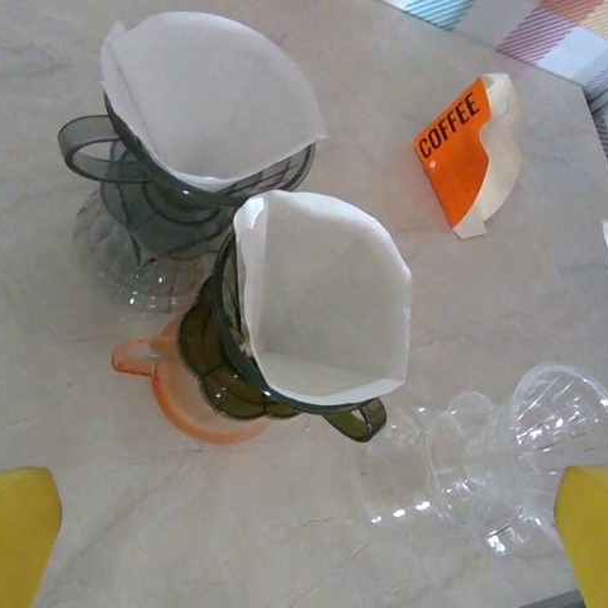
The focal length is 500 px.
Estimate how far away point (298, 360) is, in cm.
28.0
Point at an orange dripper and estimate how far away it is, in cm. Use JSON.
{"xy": [184, 405], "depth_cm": 33.8}
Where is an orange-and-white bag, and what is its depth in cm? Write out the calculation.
Position in the image: (469, 150)
Endpoints: (428, 179), (514, 140)
Span in the image = √((514 − 428)² + (179 − 140)²) = 94 px
Real span ≈ 9.8 cm
Depth = focal length × real span ÷ span in the image = 500 × 9.8 ÷ 94 = 52.1 cm
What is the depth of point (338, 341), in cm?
26.8
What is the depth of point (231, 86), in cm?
24.0
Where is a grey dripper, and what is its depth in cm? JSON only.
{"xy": [158, 215], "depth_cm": 28.8}
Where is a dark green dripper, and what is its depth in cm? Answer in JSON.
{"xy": [215, 361], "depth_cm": 28.3}
